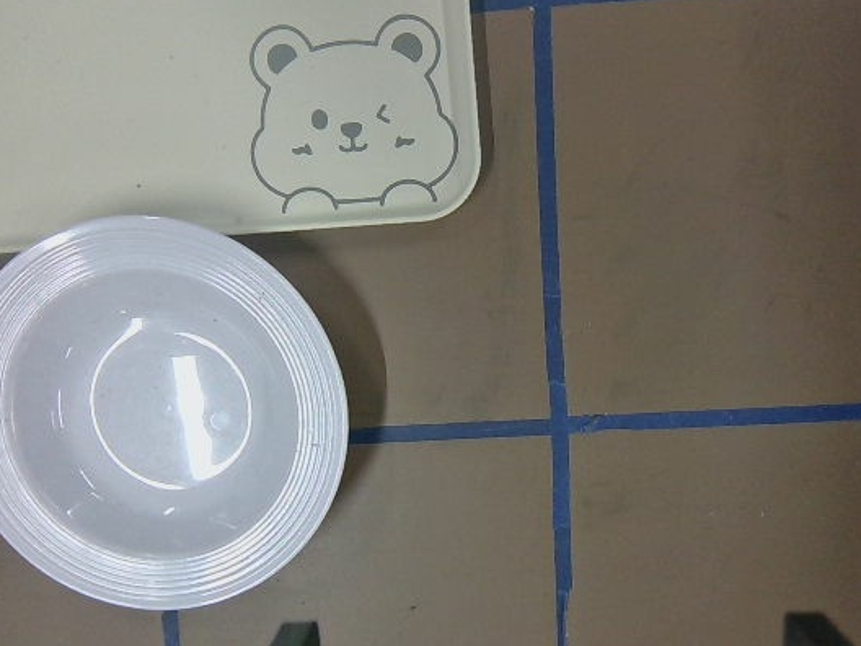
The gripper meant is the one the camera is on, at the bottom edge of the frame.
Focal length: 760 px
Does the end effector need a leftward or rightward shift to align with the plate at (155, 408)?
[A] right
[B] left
[B] left
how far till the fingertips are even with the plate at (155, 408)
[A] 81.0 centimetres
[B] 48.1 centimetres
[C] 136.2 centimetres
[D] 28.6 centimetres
[D] 28.6 centimetres
